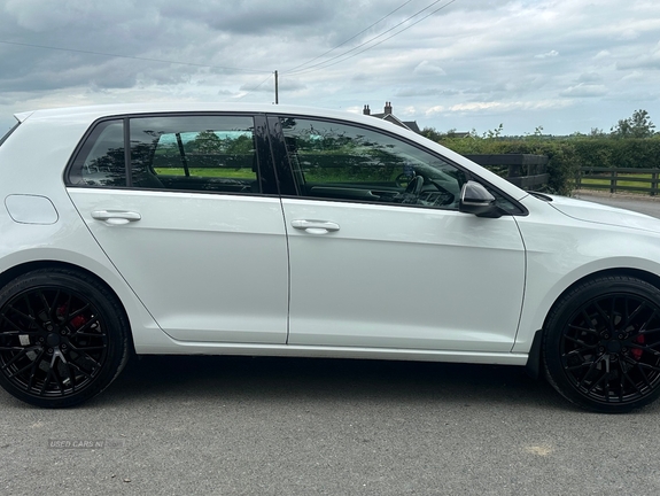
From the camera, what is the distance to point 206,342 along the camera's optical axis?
12.3 ft

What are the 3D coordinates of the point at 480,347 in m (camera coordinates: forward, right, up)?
(3.70, 0.87, -0.58)

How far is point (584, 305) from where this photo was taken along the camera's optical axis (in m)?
3.64

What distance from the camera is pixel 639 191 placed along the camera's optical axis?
22.7 metres

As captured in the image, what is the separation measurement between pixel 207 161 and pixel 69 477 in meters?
1.85

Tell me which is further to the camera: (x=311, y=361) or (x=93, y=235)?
(x=311, y=361)

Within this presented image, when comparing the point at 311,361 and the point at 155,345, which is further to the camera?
the point at 311,361

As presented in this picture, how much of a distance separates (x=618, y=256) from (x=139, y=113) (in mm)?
2902

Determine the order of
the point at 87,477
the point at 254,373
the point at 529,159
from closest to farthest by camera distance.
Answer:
the point at 87,477
the point at 254,373
the point at 529,159

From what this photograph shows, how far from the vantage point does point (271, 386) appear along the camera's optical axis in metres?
4.13

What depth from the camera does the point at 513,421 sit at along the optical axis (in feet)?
11.9

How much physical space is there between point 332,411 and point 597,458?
4.71 feet

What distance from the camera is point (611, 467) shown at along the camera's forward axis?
123 inches

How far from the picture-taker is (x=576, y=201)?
4.16 meters

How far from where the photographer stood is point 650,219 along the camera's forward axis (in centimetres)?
405

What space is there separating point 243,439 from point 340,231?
1.24 metres

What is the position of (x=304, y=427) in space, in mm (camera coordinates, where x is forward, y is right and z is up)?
(3530, -140, -994)

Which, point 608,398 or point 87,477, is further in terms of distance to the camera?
point 608,398

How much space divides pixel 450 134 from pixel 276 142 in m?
19.8

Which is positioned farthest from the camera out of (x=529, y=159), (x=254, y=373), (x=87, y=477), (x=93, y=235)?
(x=529, y=159)

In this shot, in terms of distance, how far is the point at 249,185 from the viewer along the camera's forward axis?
3716 mm

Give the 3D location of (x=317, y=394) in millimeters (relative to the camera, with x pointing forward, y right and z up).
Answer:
(4009, -80, -919)

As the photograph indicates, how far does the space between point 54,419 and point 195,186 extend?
1549 millimetres
